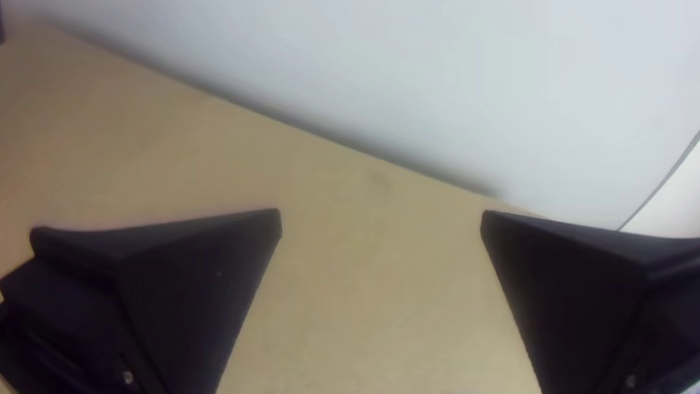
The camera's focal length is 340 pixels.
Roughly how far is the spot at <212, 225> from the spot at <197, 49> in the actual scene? 60.7 centimeters.
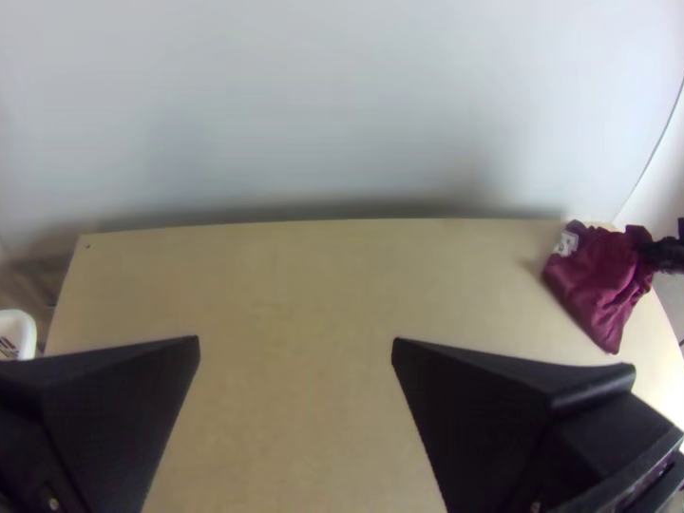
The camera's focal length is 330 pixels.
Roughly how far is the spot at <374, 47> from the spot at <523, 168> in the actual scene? 43.8 centimeters.
